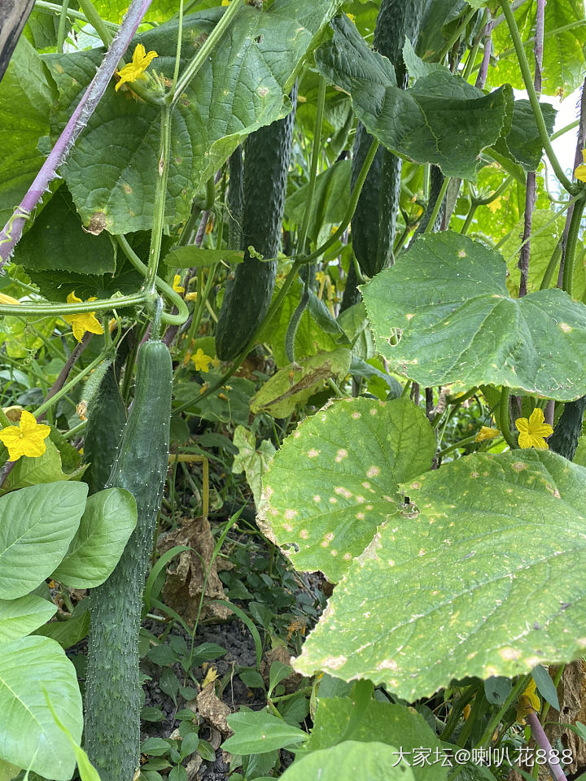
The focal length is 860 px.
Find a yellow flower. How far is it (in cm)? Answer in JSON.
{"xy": [136, 66], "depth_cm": 56.0}
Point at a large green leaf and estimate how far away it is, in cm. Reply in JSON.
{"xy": [416, 110], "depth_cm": 64.3}
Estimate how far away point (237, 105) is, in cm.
59.2
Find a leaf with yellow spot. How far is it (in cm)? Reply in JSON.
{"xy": [342, 479], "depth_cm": 61.2}
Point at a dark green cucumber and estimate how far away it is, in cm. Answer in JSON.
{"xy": [257, 234], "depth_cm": 78.4}
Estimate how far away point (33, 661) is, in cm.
49.6
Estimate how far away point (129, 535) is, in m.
0.553
